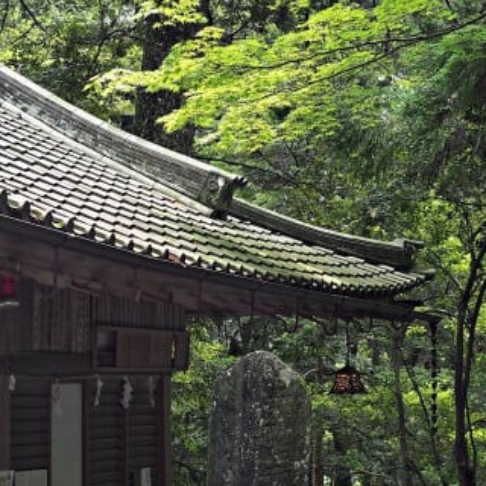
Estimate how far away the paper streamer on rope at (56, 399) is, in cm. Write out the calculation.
Edges: (57, 383), (56, 415)
Real size ≈ 29.0 cm
Size in pixels = sqrt((57 - 56)^2 + (415 - 383)^2) = 32 px
Focal length ≈ 840 px
Distance from the camera = focal length * real size / size in pixels = 840 * 29.0 / 32 = 761.2 cm
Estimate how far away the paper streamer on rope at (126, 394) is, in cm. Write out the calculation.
Edges: (127, 376), (125, 409)
Real size ≈ 33.2 cm
Size in pixels = sqrt((127 - 125)^2 + (409 - 376)^2) = 33 px
Distance from the camera = focal length * real size / size in pixels = 840 * 33.2 / 33 = 845.1 cm
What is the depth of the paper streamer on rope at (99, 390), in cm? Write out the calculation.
Edges: (100, 377), (97, 407)
Real size ≈ 29.1 cm
Size in pixels = sqrt((100 - 97)^2 + (407 - 377)^2) = 30 px
Distance from the camera = focal length * real size / size in pixels = 840 * 29.1 / 30 = 814.8 cm
